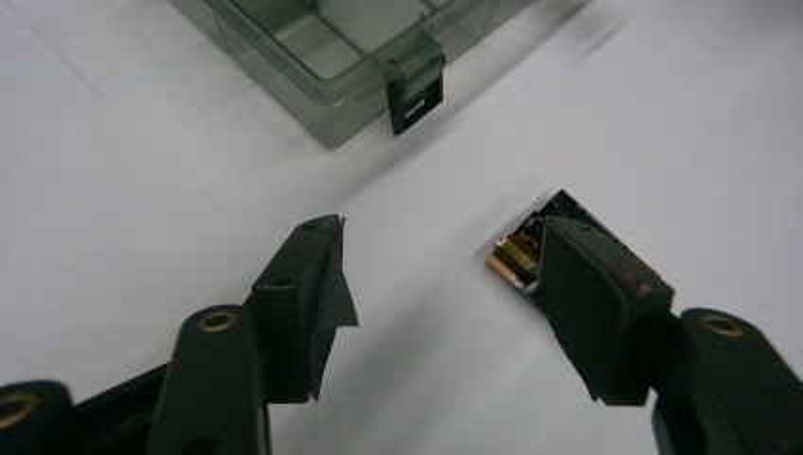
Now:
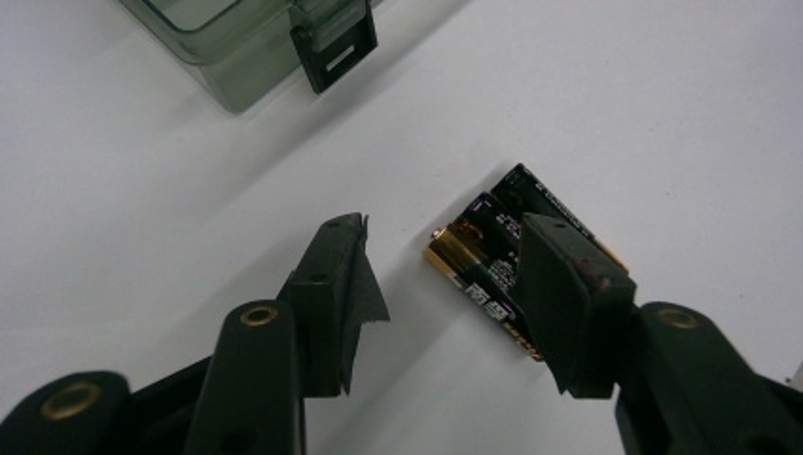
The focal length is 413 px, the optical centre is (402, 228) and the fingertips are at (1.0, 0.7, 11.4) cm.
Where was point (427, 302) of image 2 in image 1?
[490, 301]
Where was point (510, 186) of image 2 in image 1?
[556, 206]
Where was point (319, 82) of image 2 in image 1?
[400, 125]
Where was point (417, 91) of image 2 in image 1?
[473, 136]
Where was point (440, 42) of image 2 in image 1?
[489, 100]
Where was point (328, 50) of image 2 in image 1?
[411, 100]
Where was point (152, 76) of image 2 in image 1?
[263, 121]
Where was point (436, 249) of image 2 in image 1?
[498, 255]
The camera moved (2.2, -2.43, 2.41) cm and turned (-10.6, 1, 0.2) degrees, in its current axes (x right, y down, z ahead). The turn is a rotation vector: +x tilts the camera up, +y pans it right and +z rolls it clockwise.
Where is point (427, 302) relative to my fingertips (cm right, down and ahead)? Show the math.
Match in image 1: (490, 301)
Lens distortion: small
Without the rotation = (490, 301) rotated by (10.6, -1, -0.2) degrees = (481, 223)
Parallax in y = 223 - 302 = -79 px
Pixels from centre = 223 - 228 = -5 px
Depth = (focal length * move down - pixels from centre * move ahead) / parallax = (413 * (-2.43) - (-5) * 2.41) / (-79) = (-1003.59 - (-12.05)) / (-79) = -991.54 / (-79) = 12.6 cm
Right of the camera = (x - centre x) * depth / focal length = (427 - 402) * 12.6 / 413 = 0.8 cm
Down from the camera = (y - centre y) * depth / focal length = (302 - 228) * 12.6 / 413 = 2.3 cm
Offset = (right, down, depth) - fingertips = (0.8, 2.3, 12.6) - (1.0, 0.7, 11.4) = (-0.2, 1.6, 1.2) cm
Between the fingers? maybe
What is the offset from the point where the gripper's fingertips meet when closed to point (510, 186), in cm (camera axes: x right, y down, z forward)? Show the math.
Match in image 1: (556, 206)
Lens distortion: small
Without the rotation = (556, 206) rotated by (10.6, -1, -0.2) degrees = (552, 128)
Parallax in y = 128 - 186 = -58 px
Pixels from centre = 128 - 228 = -100 px
Depth = (focal length * move down - pixels from centre * move ahead) / parallax = (413 * (-2.43) - (-100) * 2.41) / (-58) = (-1003.59 - (-241)) / (-58) = -762.59 / (-58) = 13.1 cm
Right of the camera = (x - centre x) * depth / focal length = (510 - 402) * 13.1 / 413 = 3.4 cm
Down from the camera = (y - centre y) * depth / focal length = (186 - 228) * 13.1 / 413 = -1.3 cm
Offset = (right, down, depth) - fingertips = (3.4, -1.3, 13.1) - (1.0, 0.7, 11.4) = (2.4, -2.0, 1.7) cm
Between the fingers? no
